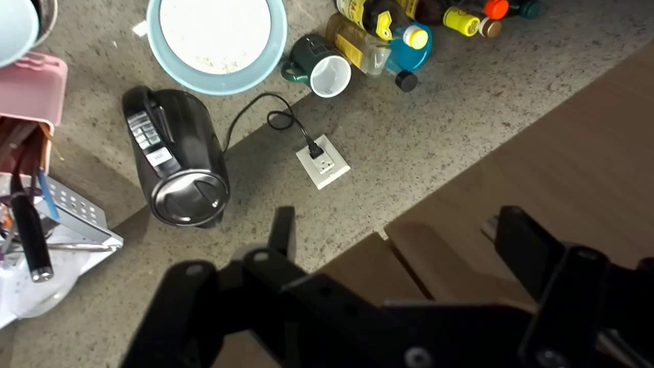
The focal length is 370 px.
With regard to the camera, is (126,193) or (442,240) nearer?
(442,240)

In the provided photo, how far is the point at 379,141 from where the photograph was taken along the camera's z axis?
689mm

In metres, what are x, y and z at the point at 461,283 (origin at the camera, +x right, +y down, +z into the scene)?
(0.070, 0.052, 0.199)

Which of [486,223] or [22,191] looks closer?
[486,223]

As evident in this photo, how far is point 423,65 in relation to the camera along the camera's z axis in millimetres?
754

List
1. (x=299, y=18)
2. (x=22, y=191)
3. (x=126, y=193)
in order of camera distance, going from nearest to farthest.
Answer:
(x=22, y=191), (x=299, y=18), (x=126, y=193)

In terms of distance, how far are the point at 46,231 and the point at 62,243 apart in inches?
1.63

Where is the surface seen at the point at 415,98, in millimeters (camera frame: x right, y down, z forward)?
(163, -164, 712)

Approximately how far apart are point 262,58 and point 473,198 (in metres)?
0.557

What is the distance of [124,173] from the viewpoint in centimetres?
77.6

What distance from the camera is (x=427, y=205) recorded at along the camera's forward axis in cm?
23.5

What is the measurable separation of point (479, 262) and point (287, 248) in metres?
0.123

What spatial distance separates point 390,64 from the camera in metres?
0.686

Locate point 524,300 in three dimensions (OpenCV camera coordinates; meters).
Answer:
(0.096, 0.056, 0.183)

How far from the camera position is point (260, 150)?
79.9 cm

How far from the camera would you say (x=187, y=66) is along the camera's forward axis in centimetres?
64.6

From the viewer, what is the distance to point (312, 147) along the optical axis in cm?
73.6

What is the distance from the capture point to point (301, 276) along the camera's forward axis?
109mm

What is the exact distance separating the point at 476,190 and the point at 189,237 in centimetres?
63.2

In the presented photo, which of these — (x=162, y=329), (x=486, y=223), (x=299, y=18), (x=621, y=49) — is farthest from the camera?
(x=299, y=18)

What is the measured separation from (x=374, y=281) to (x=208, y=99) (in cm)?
64.5

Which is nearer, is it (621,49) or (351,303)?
(351,303)

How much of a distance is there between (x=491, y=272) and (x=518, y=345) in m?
0.122
